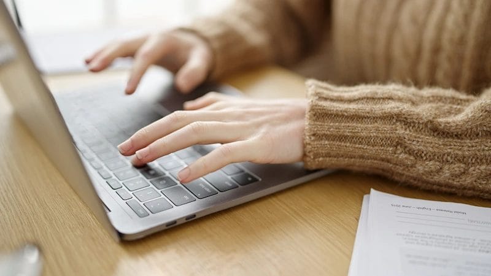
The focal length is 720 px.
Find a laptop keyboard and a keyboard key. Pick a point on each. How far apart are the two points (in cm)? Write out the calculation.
Laptop keyboard: pixel (150, 177), depth: about 63.8 cm
Keyboard key: pixel (220, 181), depth: about 63.7 cm
Offset in the image plane: about 6.2 cm
Depth offset = 63.8 - 63.7 = 0.1 cm
Total distance = sqrt(offset in the image plane^2 + depth offset^2) = sqrt(6.2^2 + 0.1^2) = 6.2 cm
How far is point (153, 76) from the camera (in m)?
0.887
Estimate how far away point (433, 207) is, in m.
0.618
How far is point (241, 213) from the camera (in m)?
0.612
